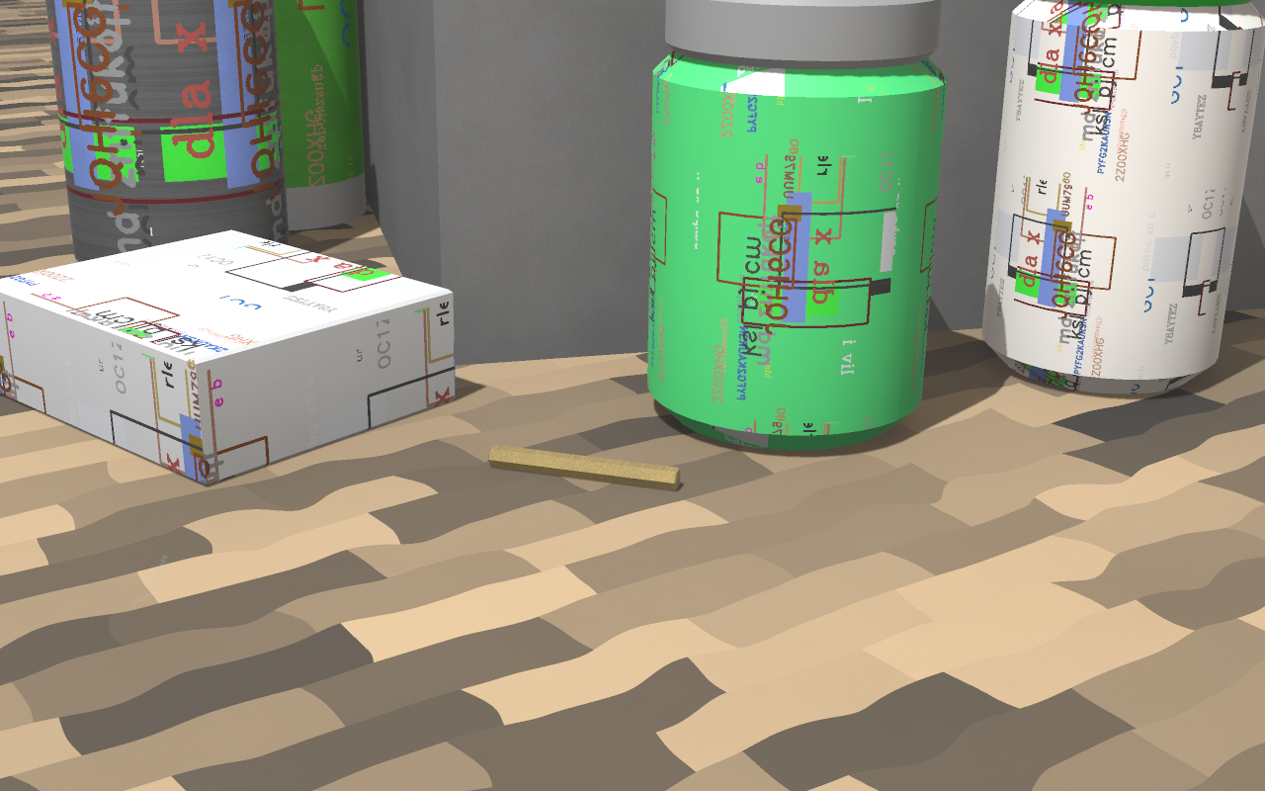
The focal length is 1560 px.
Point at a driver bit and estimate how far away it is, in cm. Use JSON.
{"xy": [585, 467], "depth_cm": 33.4}
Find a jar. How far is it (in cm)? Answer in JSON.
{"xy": [794, 217], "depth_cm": 32.9}
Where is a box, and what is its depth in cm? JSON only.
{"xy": [224, 350], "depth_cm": 32.6}
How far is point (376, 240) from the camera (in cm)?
52.8
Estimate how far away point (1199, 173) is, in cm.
36.9
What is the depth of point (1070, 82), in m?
0.368
